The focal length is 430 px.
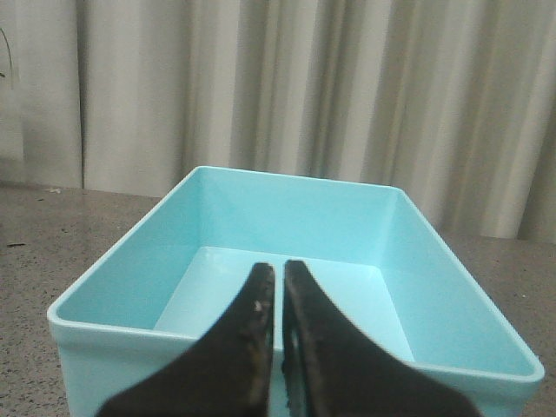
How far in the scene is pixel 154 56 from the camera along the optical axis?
0.63m

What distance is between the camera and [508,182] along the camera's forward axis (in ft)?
2.15

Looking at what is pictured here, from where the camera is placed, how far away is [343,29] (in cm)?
63.7

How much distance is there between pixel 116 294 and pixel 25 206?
0.40 metres

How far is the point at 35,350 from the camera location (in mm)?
335

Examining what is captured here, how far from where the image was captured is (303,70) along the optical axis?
24.82 inches

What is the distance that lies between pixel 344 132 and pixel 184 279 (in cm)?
34.8

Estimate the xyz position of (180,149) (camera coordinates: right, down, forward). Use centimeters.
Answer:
(-15.8, -6.6, 68.8)

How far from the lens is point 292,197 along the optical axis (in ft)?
1.64

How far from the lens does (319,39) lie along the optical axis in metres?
0.62

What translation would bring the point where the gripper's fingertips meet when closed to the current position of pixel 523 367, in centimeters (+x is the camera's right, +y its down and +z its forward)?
(12.1, 5.4, 9.7)

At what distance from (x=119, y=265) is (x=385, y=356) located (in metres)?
0.25

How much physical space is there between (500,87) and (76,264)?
0.63 metres

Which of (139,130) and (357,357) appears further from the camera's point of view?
(139,130)

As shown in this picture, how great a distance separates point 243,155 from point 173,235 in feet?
0.98

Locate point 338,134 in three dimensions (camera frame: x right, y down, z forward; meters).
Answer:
(0.094, -0.090, 0.672)

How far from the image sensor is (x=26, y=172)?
27.22 inches

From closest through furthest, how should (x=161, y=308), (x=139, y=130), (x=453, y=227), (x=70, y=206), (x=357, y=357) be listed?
(x=357, y=357) → (x=161, y=308) → (x=70, y=206) → (x=139, y=130) → (x=453, y=227)

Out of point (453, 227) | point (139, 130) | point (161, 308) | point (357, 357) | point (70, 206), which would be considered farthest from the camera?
point (453, 227)

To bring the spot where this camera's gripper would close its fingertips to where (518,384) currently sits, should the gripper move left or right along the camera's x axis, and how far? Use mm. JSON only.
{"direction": "right", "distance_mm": 110}

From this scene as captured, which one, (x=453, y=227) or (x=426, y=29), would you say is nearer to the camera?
(x=426, y=29)

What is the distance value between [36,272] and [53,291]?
0.05 metres

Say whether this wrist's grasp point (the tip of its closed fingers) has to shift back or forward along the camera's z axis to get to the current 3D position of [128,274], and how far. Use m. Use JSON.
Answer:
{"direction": "forward", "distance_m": 0.183}

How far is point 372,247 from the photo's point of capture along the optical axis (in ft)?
1.68

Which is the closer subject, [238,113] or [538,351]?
[538,351]

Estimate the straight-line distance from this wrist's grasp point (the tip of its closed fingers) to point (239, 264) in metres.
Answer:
0.38

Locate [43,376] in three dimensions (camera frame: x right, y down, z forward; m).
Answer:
(-0.169, 0.133, 0.311)
